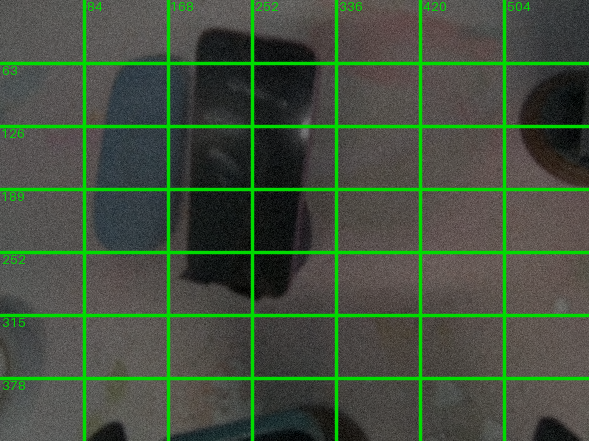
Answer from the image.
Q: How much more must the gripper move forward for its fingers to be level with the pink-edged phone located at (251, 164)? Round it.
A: 0.16 m
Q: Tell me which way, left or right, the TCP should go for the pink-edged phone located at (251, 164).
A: left
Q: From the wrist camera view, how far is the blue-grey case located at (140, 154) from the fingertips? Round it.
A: 0.29 m
